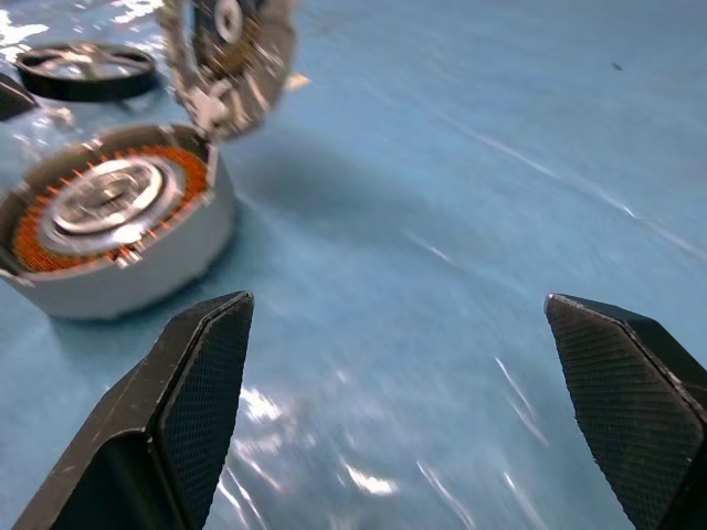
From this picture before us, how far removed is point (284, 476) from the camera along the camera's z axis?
129 mm

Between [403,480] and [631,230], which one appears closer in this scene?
[403,480]

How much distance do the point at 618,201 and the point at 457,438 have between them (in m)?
0.130

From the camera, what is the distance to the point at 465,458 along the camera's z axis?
0.412ft

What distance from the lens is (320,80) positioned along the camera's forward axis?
0.303 m

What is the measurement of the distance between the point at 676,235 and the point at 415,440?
0.441ft

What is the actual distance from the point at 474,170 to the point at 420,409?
0.127 meters

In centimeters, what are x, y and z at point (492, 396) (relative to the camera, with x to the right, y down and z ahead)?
(4.5, 4.1, 13.7)

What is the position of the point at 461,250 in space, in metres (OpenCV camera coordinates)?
(0.046, -0.006, 0.181)

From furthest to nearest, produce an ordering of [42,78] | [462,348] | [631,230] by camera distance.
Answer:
[42,78] → [631,230] → [462,348]

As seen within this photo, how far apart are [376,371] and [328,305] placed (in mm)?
34

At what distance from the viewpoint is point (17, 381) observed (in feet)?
0.537

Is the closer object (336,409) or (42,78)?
(336,409)

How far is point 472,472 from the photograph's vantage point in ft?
0.404

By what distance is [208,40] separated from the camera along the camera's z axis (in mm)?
171

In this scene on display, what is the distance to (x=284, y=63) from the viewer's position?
0.153m

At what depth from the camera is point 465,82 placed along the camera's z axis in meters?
0.277

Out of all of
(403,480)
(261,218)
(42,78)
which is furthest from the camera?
(42,78)

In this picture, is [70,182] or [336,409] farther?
[70,182]

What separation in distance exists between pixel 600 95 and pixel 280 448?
0.252 meters

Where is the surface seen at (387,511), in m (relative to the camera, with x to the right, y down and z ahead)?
(0.011, 0.068, 0.119)

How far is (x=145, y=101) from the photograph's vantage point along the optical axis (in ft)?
1.018

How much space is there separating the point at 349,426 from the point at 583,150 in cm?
17.7
